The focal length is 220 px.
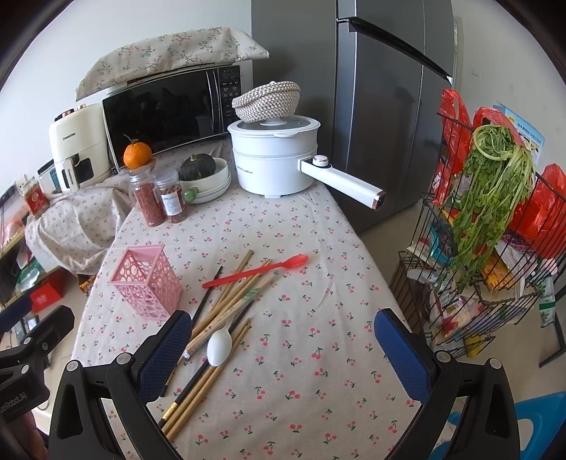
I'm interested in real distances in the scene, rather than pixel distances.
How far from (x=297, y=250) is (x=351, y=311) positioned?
6.29 inches

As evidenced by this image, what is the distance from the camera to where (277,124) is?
18.67 inches

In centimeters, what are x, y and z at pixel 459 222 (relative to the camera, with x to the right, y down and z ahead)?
(23.3, -3.5, 22.0)

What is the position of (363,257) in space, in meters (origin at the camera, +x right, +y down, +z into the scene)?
(0.150, 0.015, 0.396)

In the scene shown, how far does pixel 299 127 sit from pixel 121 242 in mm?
520

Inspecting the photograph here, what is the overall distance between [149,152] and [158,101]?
0.576ft

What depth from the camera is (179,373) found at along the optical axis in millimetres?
240

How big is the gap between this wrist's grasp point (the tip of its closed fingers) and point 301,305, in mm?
205

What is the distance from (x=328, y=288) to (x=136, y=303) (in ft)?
1.013

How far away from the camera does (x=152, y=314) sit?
289 mm

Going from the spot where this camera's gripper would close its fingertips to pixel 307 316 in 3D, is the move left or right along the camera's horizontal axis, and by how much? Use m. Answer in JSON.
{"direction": "right", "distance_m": 0.032}

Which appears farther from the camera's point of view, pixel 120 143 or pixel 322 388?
pixel 120 143

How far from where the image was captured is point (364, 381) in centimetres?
22.8

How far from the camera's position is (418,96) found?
0.567 metres

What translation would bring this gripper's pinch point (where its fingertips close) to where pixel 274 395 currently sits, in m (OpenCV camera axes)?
(-0.013, 0.144, 0.095)

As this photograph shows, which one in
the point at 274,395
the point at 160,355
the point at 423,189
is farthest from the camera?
the point at 423,189

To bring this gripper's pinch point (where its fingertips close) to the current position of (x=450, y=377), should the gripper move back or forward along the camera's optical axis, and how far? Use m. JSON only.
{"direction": "back", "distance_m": 0.080}

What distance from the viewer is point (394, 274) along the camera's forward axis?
0.577 m

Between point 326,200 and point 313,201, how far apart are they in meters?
0.036

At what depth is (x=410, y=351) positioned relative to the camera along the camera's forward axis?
0.069 metres

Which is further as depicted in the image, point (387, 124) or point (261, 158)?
point (387, 124)

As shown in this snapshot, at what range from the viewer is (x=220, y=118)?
0.592 meters

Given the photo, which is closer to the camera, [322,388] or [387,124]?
[322,388]

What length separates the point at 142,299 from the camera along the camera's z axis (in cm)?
26.1

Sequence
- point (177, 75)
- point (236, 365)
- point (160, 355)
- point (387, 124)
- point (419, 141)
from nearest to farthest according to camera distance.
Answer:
point (160, 355), point (236, 365), point (177, 75), point (387, 124), point (419, 141)

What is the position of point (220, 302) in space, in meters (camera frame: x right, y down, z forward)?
(-0.101, 0.085, 0.328)

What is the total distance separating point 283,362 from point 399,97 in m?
0.810
